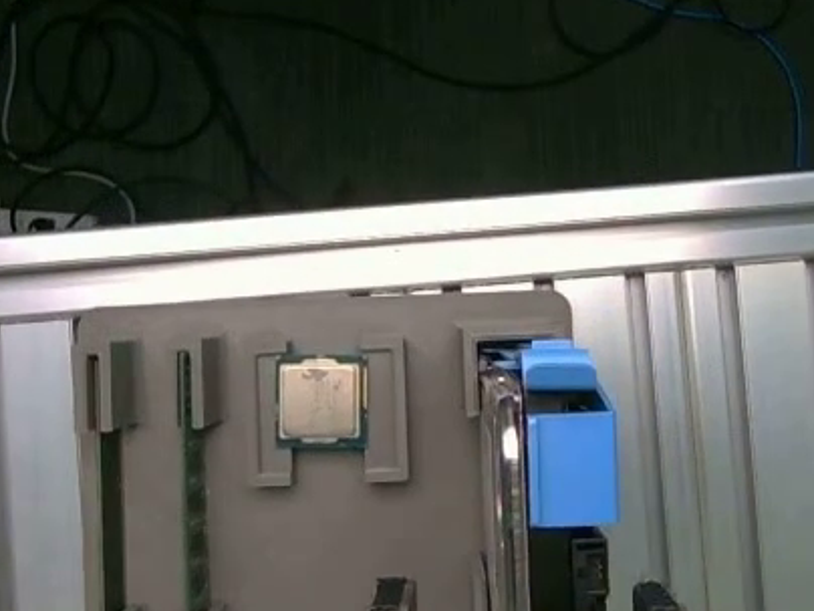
Input: how wide the processor chip is? (in cm) Digits only.
Output: 3.5
Input: What's the distance to the processor chip from the camera position? (in cm) Digits only.
Output: 31.9
